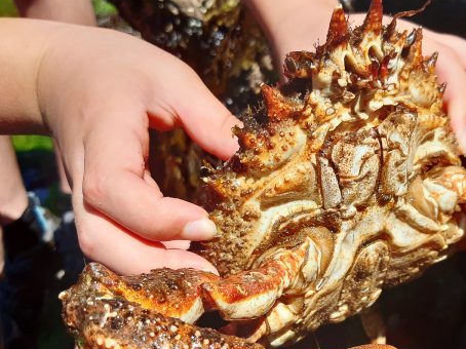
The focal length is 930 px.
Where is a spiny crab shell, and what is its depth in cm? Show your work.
Position in the image: (340, 175)
Endpoints: (272, 344), (411, 11)
Apparent size = sqrt((411 - 272)^2 + (344 - 11)^2) = 361 px
Physical size: about 12.5 cm
Depth = focal length * physical size / apparent size = 930 * 12.5 / 361 = 32.2 cm
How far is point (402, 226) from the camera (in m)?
0.347
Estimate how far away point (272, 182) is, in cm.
31.9
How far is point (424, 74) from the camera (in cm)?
32.5
